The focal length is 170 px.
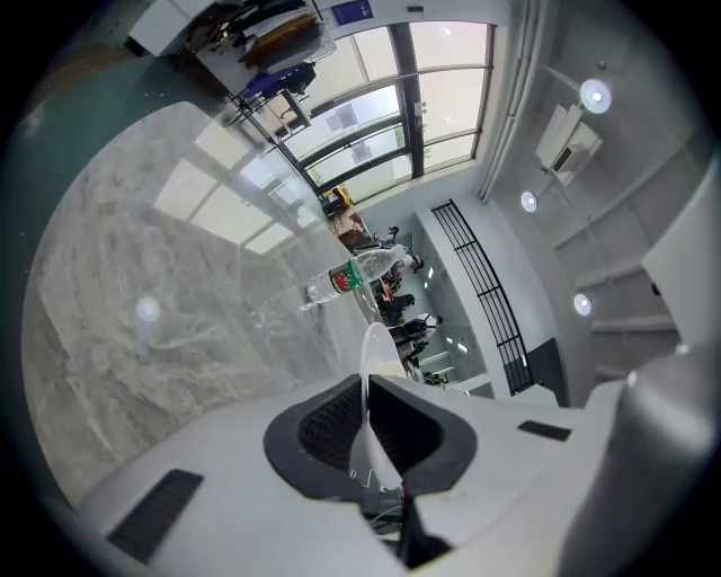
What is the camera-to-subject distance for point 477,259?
4.422m

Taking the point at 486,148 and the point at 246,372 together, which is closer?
the point at 246,372

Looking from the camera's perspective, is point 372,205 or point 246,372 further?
point 372,205

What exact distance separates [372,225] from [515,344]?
5.466 meters

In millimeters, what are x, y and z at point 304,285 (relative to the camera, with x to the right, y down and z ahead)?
(-135, -5, 383)

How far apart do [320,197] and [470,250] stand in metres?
4.441

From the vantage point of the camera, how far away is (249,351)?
0.187 metres

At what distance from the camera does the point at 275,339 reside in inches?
9.34

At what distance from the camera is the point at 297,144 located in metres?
2.476

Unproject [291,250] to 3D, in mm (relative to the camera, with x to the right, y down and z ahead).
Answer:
(-171, -89, 385)

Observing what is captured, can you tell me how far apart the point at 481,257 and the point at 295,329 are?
5554mm

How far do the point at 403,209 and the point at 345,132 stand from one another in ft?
8.981

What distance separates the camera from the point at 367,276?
354 millimetres

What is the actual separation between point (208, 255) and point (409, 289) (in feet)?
22.120

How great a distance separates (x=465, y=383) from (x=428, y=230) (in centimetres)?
457.3

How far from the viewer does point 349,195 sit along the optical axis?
13.539 feet

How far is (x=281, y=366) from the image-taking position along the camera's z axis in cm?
22.4

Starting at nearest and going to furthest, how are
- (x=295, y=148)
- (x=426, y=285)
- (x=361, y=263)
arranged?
(x=361, y=263)
(x=295, y=148)
(x=426, y=285)

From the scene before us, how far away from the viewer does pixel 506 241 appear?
13.665 ft

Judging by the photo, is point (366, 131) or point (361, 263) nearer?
point (361, 263)

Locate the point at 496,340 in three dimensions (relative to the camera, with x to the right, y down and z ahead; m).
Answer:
(3.687, 1.473, 3.867)

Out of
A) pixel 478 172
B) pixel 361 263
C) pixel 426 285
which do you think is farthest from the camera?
pixel 426 285

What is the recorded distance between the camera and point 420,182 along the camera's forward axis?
393.9cm
